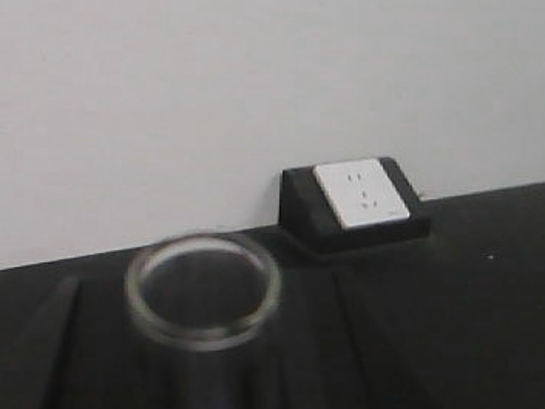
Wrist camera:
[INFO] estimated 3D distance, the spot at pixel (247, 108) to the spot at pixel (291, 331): 0.721 m
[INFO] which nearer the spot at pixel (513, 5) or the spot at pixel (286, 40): the spot at pixel (286, 40)
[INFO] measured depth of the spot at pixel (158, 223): 0.814 m
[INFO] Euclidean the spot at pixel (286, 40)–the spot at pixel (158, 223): 0.239 m
